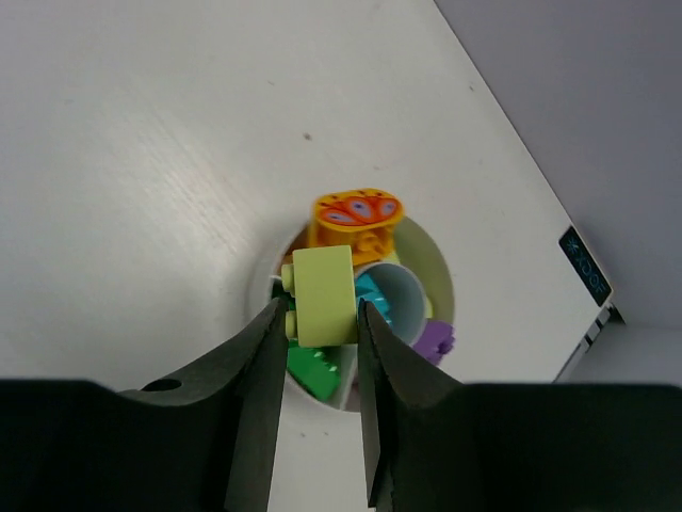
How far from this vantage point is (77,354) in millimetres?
304

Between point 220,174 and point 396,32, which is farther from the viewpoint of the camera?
point 396,32

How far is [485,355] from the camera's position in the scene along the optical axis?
45.1cm

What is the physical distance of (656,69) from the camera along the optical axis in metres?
0.355

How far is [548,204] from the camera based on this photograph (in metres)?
0.498

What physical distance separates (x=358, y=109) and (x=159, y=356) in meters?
0.284

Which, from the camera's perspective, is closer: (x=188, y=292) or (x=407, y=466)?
(x=407, y=466)

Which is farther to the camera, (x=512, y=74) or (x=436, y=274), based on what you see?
(x=512, y=74)

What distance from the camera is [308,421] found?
37.0 centimetres

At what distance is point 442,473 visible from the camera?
3.9 cm

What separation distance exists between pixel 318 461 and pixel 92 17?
0.408 metres

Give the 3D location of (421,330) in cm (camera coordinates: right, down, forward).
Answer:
(5.4, 4.6, 28.1)

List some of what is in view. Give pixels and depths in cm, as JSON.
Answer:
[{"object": "bowl", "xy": [432, 257], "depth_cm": 33.2}, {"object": "green brick", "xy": [314, 368], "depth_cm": 28.9}]

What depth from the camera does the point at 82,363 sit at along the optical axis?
0.305 m

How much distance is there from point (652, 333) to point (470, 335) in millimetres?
274

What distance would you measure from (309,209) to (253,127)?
8.6cm

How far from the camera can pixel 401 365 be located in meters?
0.088

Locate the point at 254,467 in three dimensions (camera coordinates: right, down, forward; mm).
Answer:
(-18, 42, 84)
